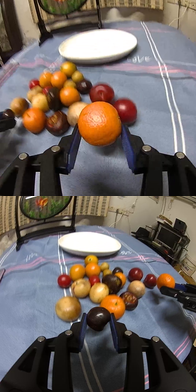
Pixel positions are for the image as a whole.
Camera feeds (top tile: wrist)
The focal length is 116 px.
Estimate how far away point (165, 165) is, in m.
0.060
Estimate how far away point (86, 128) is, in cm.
9.8
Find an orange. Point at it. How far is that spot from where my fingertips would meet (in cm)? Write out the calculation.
Where the fingertips would meet: pixel (102, 129), depth: about 12.9 cm
Orange: pixel (99, 122), depth: about 9.7 cm
Ahead = object depth - fingertip depth = 9.7 - 12.9 = -3.2 cm
Right of the fingertips: about -0.3 cm
Down from the fingertips: about -1.5 cm
Total distance = sqrt(ahead^2 + right^2 + down^2) = sqrt((-3.2)^2 + (-0.3)^2 + (-1.5)^2) = 3.5 cm
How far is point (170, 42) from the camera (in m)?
0.345
